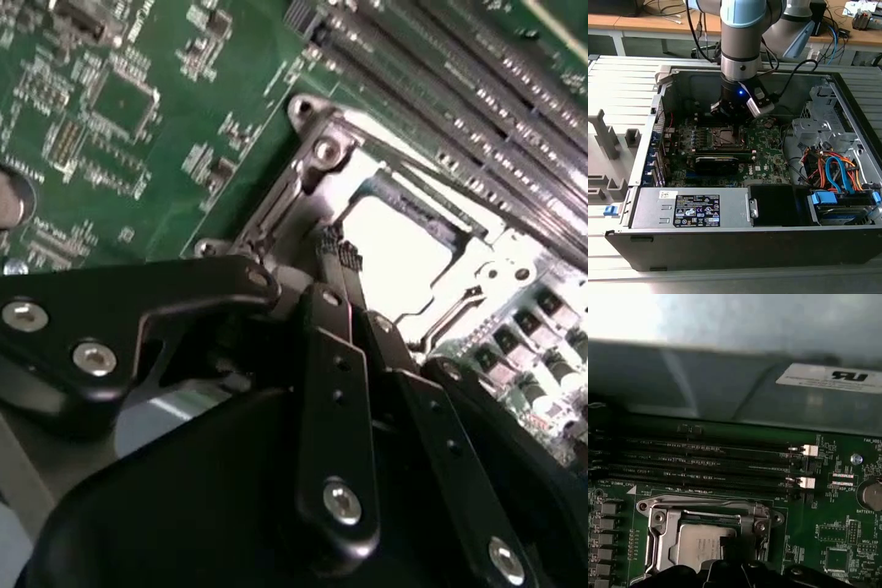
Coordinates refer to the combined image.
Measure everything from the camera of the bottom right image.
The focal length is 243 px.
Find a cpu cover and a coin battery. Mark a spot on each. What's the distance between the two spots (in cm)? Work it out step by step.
Cpu cover: pixel (664, 536), depth ≈ 16.2 cm
Coin battery: pixel (873, 495), depth ≈ 16.4 cm
Difference across the image ≈ 14.5 cm
Depth difference = 16.4 - 16.2 = 0.2 cm
Straight-line distance = √(difference across the image² + depth difference²) = √(14.5² + 0.2²) = 14.5 cm
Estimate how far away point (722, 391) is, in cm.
8.5
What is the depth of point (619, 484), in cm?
16.8
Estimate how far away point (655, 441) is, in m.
0.17
